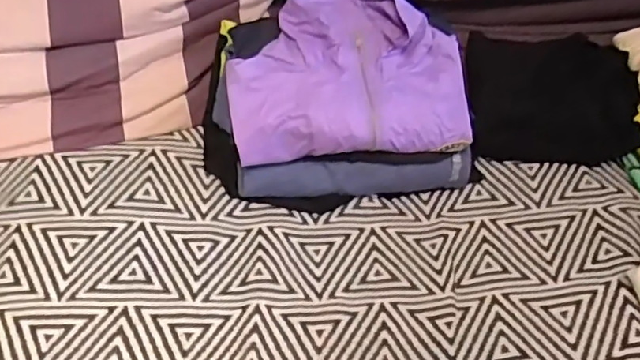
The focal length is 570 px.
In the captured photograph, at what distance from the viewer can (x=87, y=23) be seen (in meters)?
0.704

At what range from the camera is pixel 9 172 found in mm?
700

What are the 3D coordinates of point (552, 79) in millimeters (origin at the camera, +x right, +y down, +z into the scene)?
(312, -134, 797)

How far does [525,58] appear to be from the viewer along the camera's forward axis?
804mm

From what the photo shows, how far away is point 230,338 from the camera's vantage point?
0.606 m

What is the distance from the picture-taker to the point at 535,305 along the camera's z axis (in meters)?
0.669

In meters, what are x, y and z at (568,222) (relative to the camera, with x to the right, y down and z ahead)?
(0.313, 0.054, 0.742)

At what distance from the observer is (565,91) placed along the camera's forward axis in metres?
0.794

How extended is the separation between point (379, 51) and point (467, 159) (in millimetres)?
177

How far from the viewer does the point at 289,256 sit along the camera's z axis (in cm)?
69.0

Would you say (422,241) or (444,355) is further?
(422,241)

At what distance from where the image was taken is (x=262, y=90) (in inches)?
26.25

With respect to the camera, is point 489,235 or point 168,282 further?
point 489,235

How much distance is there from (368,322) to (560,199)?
317 mm

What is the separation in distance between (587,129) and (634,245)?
170 mm

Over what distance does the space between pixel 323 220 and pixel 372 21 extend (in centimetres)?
25.3

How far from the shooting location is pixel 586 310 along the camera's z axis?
65.8cm

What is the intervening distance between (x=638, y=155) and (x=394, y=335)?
41.1 centimetres

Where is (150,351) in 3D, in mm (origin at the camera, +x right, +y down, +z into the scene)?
(-178, 180, 583)

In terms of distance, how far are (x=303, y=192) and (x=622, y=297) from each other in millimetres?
387
